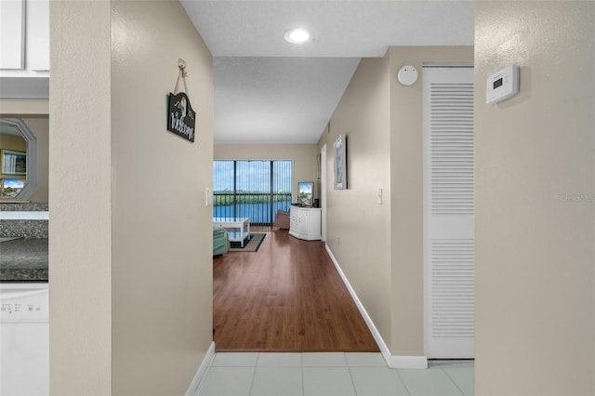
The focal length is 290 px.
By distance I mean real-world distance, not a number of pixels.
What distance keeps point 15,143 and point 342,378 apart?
2.34 metres

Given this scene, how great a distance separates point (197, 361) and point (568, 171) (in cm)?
202

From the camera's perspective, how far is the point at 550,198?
0.86 m

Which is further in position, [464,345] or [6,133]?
[464,345]

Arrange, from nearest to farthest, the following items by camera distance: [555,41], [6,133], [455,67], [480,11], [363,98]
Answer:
[555,41]
[480,11]
[6,133]
[455,67]
[363,98]

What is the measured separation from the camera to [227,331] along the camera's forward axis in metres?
2.50

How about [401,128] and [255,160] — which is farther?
[255,160]

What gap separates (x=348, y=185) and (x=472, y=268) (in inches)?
69.3

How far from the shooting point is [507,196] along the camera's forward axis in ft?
3.46

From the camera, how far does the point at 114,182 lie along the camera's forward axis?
3.23ft

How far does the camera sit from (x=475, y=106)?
1.25 m

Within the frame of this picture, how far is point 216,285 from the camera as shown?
3602mm

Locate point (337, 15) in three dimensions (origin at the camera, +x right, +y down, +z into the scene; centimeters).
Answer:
(22, -104, 167)

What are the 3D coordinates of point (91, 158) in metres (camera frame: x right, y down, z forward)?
(-0.68, -0.13, 0.97)

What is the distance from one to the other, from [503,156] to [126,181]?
1368 millimetres

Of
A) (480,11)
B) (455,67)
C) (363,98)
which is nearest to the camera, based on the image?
(480,11)

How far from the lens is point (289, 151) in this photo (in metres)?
8.41

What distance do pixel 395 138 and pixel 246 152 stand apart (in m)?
6.80

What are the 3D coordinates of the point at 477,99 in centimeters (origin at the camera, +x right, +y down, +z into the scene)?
(76, -42, 124)

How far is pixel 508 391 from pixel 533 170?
776 millimetres

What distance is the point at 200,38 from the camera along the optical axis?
1881 mm

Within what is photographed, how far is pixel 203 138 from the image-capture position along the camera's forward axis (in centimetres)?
195

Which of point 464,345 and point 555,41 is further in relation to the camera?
point 464,345
